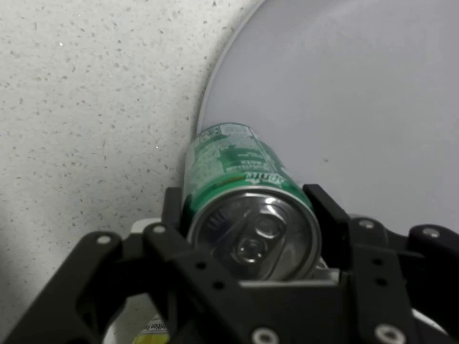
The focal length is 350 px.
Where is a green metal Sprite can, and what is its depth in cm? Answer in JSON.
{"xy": [252, 221], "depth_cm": 13.9}
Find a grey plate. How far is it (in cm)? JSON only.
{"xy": [348, 74], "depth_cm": 22.3}
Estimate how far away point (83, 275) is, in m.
0.10
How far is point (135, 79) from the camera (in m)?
0.24
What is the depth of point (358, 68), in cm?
22.1
